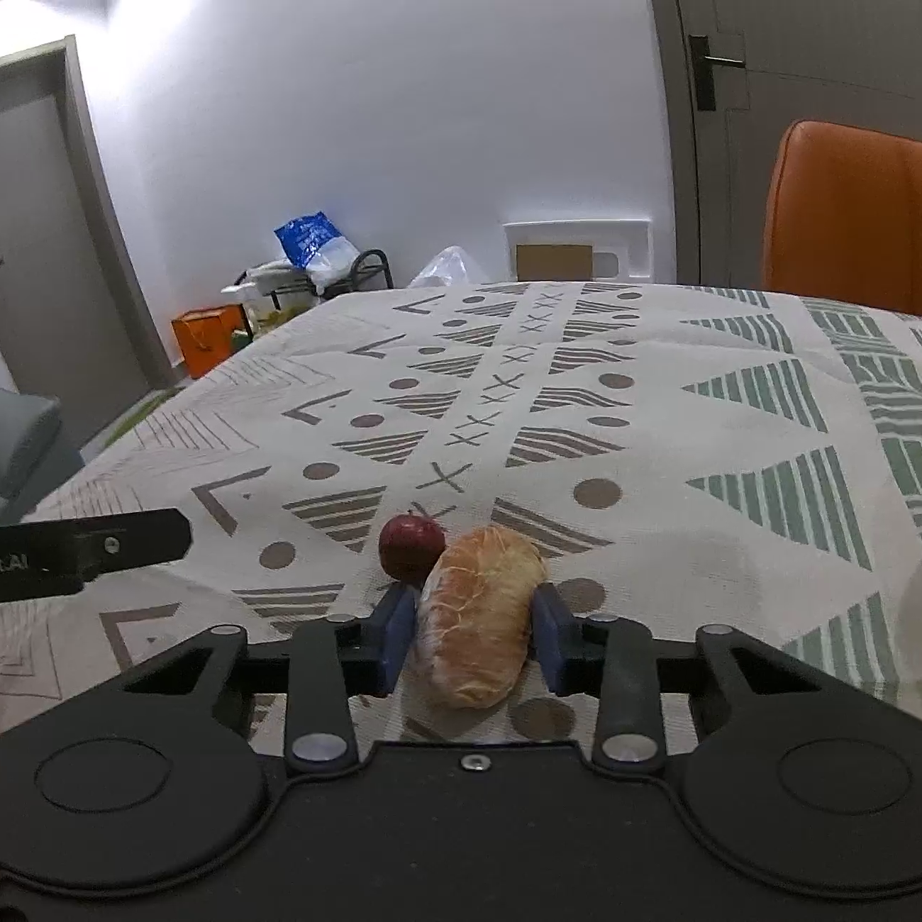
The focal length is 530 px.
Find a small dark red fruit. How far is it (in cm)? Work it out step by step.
Location: (412, 547)
Edges: (389, 577), (427, 516)
Size in pixels = sqrt((427 - 389)**2 + (577 - 516)**2) = 72 px
Physical size ~ 2.6 cm
Distance from the camera = focal length * physical size / size in pixels = 530 * 2.6 / 72 = 19.1 cm
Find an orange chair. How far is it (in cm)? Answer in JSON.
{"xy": [887, 220], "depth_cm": 44.8}
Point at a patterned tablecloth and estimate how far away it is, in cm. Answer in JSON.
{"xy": [603, 398], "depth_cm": 26.6}
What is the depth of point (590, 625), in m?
0.099
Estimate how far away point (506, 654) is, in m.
0.122
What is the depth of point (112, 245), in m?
1.942
